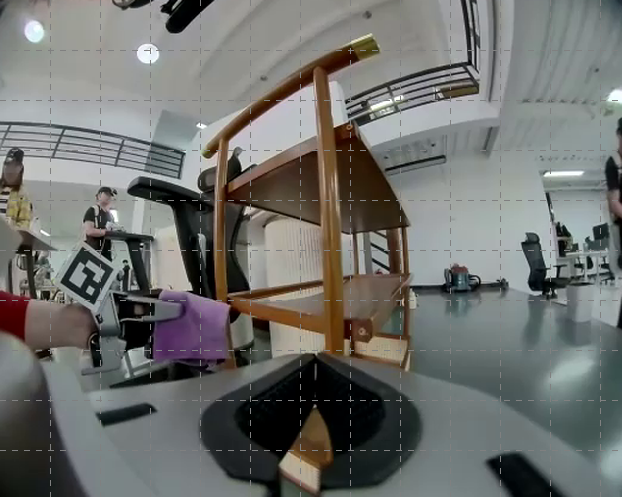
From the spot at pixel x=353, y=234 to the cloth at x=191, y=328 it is 2.3 feet.
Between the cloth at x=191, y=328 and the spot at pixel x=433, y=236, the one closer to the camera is the cloth at x=191, y=328.
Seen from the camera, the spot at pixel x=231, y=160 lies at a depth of 2.6 feet.
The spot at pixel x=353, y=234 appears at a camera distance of 2.7 feet.
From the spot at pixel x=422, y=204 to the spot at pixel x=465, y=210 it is 2.5 feet.
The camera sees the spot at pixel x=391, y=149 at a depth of 8.9 feet.
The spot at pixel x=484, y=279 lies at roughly 7.5 feet from the camera.
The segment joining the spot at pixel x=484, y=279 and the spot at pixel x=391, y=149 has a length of 8.9 feet.
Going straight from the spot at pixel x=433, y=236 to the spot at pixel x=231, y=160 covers 10.8 feet.
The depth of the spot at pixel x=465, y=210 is 8.3 feet.
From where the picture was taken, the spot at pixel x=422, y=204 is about 9.8 feet away.
